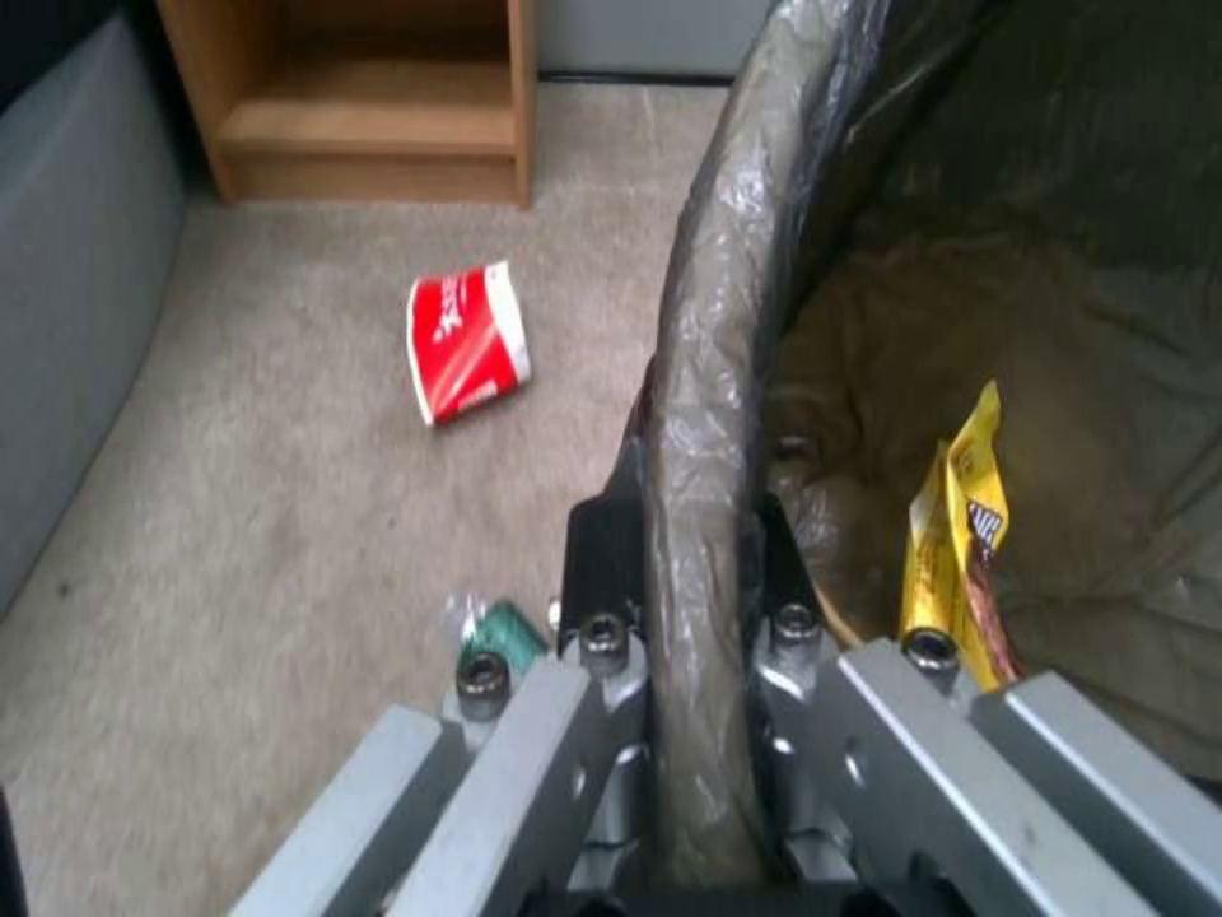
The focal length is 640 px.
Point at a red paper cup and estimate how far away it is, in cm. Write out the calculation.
Position in the image: (469, 358)
Edges: (407, 355), (524, 332)
Span in the image = √((524 - 407)² + (355 - 332)²) = 119 px
Physical span ≈ 11.1 cm
Distance = focal length × physical span / span in the image = 640 × 11.1 / 119 = 59.7 cm
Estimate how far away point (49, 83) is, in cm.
53.0
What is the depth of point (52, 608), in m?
0.475
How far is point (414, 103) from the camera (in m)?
0.831
